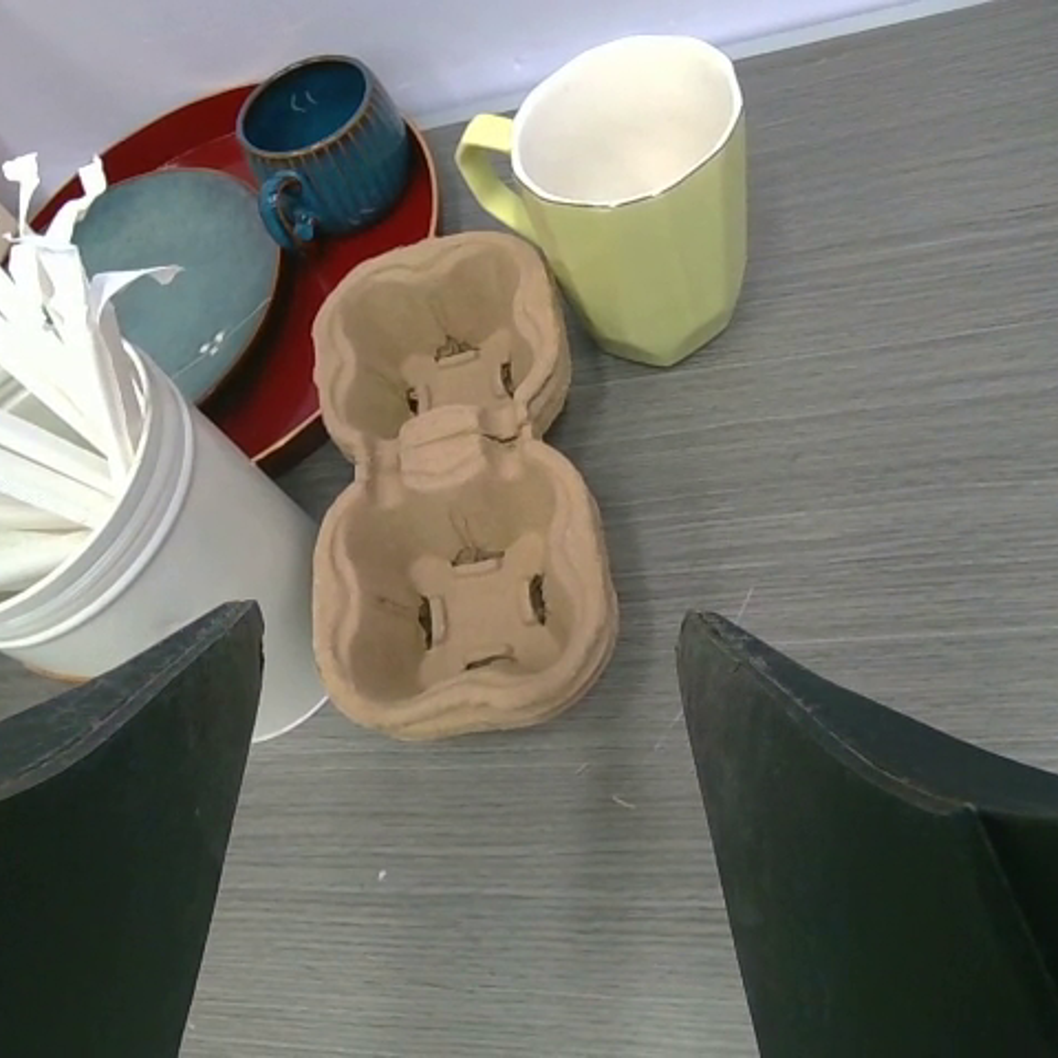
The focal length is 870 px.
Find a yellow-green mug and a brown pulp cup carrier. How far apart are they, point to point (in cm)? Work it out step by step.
Yellow-green mug: pixel (627, 153), depth: about 35.3 cm
Brown pulp cup carrier: pixel (461, 583), depth: about 34.7 cm
Difference in the image plane: about 18.9 cm
Depth difference = 35.3 - 34.7 = 0.6 cm
Distance = sqrt(difference in the image plane^2 + depth difference^2) = sqrt(18.9^2 + 0.6^2) = 18.9 cm
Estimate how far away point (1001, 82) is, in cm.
39.9
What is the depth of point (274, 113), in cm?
46.6
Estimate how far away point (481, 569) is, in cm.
34.5
